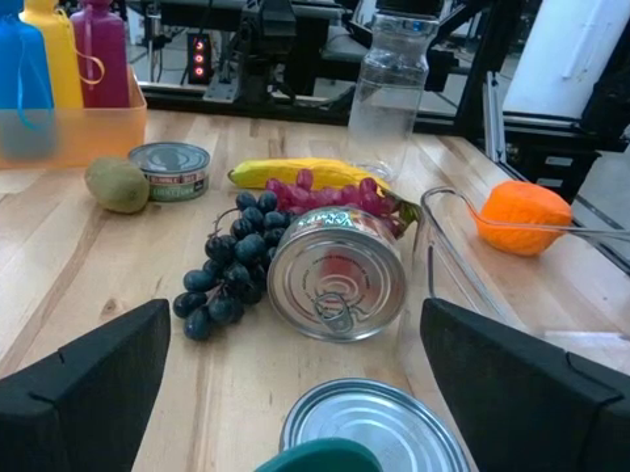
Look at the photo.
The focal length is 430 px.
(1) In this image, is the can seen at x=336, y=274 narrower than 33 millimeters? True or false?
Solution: False
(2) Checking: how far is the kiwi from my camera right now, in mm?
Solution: Around 386 millimeters
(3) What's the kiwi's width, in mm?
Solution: Around 56 millimeters
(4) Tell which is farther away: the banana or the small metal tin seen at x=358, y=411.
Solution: The banana
